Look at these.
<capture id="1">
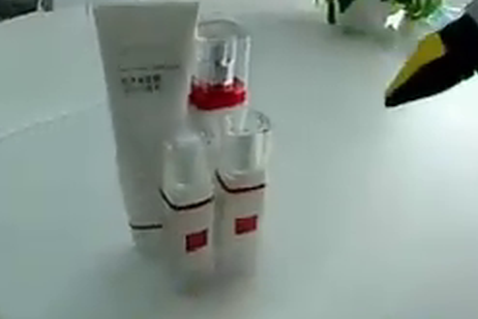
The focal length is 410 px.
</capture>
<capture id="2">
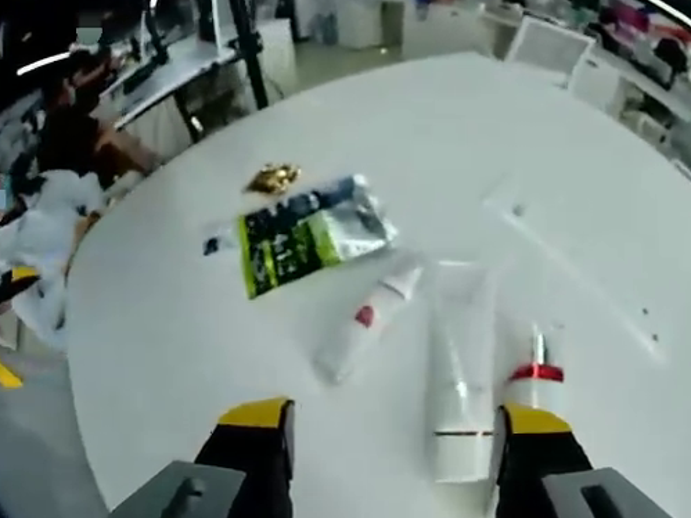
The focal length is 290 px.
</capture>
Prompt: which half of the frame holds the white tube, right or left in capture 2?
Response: right

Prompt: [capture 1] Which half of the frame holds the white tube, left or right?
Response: left

